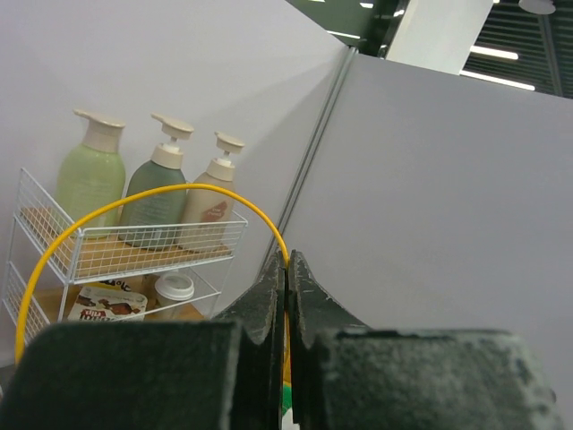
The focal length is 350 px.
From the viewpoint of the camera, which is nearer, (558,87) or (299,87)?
(299,87)

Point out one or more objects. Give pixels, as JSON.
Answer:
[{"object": "yellow cable", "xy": [180, 188]}]

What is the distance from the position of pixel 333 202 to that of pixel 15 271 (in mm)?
797

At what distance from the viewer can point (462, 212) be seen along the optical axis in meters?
0.85

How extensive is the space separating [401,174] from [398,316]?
0.39 meters

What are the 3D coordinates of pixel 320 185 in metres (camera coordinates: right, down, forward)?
(0.090, -0.096, 1.129)

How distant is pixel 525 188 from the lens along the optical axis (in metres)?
0.77

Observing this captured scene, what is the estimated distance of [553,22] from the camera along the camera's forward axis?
2597mm

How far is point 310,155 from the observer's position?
1.14 metres

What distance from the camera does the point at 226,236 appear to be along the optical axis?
70.8 cm

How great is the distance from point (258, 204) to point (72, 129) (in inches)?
21.81

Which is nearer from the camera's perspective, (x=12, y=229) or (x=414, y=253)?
(x=12, y=229)

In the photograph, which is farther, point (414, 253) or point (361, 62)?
point (361, 62)

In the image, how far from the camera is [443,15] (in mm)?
1545

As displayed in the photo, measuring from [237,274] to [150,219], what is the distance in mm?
677

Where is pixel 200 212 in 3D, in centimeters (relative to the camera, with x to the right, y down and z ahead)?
(-15.4, -0.5, 58.6)

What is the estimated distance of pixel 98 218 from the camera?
0.52 m

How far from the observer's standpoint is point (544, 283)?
742 mm
